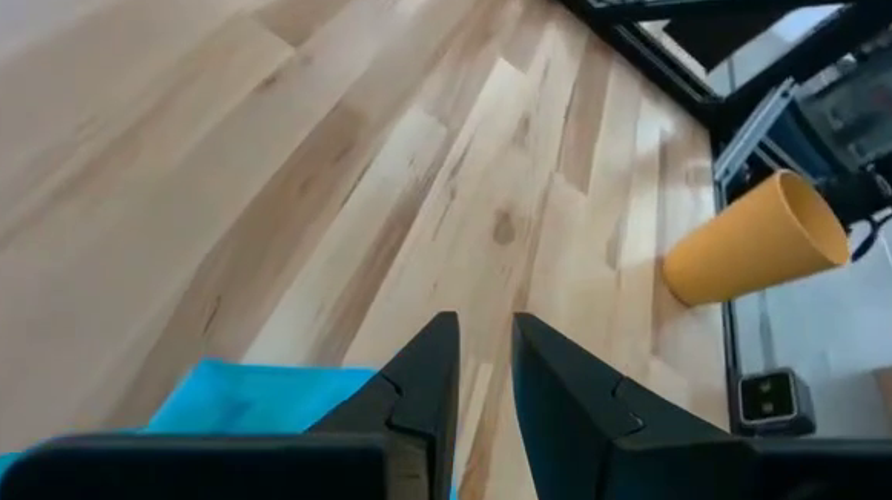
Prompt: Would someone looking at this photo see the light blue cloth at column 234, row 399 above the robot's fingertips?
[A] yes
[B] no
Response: [B] no

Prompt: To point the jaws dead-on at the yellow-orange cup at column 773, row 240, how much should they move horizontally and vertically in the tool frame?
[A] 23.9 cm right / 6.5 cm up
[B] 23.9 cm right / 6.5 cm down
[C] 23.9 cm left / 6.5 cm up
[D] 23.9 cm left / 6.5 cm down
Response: [B] 23.9 cm right / 6.5 cm down

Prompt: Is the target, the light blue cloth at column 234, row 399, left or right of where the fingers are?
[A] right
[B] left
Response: [B] left

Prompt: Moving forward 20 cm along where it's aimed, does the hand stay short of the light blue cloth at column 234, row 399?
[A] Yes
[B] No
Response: [B] No

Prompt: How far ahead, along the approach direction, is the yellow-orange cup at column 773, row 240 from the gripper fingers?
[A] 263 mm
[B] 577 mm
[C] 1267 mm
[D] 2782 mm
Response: [A] 263 mm

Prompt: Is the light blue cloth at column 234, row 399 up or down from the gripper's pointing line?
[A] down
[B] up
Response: [A] down

